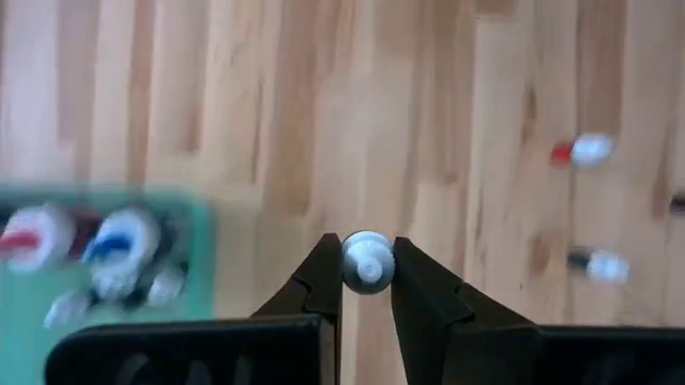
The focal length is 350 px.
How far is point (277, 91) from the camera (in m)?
0.286
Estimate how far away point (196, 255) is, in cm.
28.0
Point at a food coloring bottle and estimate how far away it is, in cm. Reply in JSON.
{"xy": [367, 260], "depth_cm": 9.3}
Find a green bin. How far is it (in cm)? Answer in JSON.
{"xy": [107, 266], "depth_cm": 17.9}
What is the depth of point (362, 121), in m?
0.288
